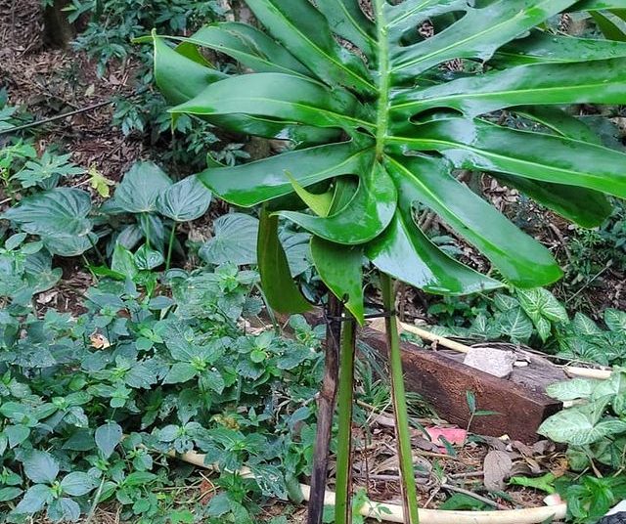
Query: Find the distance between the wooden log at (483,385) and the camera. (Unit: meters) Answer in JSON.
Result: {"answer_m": 2.70}
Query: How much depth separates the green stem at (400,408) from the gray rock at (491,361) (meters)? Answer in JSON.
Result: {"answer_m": 1.15}
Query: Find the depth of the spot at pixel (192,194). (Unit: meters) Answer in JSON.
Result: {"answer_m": 2.95}
